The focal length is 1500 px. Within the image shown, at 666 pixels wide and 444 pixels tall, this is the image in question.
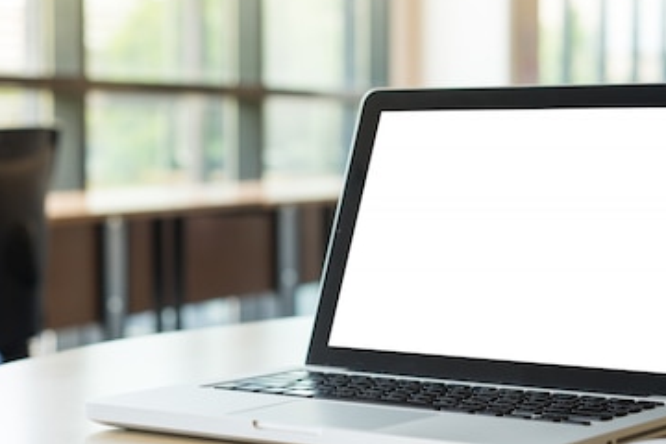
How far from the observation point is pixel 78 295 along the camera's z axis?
15.8 feet

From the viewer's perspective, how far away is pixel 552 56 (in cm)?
1164

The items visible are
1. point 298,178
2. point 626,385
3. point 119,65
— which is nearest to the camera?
point 626,385

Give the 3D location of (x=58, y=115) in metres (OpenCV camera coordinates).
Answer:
(-1.01, -0.39, 5.52)

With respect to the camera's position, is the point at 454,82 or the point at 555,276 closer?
the point at 555,276

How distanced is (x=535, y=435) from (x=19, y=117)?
4696 mm

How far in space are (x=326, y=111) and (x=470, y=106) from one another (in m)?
6.06

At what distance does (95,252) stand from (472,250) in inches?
150

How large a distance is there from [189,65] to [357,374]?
5.24 m

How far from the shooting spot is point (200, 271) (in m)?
5.29

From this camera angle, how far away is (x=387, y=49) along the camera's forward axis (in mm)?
7430

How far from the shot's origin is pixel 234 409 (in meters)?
1.03

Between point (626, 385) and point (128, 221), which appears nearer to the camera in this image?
point (626, 385)

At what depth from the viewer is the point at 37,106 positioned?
5.47 meters

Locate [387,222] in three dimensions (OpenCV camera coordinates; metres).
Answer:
(0.04, 0.00, 1.22)

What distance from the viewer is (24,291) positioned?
3307mm

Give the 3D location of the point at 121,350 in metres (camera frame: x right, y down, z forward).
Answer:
(-0.20, 0.12, 1.45)

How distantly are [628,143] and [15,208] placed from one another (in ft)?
7.73

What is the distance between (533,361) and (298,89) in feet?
19.3

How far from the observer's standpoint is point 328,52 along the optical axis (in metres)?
7.31

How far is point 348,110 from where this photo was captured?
291 inches

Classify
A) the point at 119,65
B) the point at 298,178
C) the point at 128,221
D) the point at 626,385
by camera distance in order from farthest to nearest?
the point at 298,178 > the point at 119,65 > the point at 128,221 > the point at 626,385

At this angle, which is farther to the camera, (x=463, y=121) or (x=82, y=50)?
(x=82, y=50)
